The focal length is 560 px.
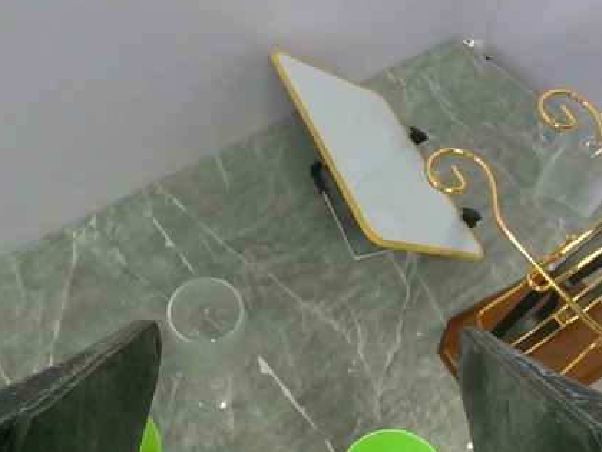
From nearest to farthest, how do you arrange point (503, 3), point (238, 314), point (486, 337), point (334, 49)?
point (486, 337) → point (238, 314) → point (334, 49) → point (503, 3)

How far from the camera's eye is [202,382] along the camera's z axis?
577 millimetres

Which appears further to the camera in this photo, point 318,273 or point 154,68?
point 318,273

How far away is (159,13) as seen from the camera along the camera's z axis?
56.3 centimetres

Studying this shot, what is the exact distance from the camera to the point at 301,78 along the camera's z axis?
26.67 inches

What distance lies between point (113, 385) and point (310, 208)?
23.92 inches

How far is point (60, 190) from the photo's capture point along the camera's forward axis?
63.5cm

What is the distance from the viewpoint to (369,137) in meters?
0.69

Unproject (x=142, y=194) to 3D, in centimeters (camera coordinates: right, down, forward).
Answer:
(-19.8, -3.9, 71.2)

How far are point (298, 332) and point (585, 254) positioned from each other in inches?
12.65

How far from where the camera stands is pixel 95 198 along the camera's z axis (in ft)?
2.23

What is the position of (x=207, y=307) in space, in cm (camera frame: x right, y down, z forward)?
(-7.6, 6.6, 45.3)

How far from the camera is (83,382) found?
0.10m

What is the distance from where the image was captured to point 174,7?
569 mm

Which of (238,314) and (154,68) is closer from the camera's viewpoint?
(238,314)

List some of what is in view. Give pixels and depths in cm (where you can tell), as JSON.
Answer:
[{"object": "rack", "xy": [599, 243], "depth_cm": 38.6}, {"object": "held glass", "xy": [579, 162]}]

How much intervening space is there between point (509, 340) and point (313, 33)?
460 millimetres

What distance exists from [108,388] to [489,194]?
0.71 metres
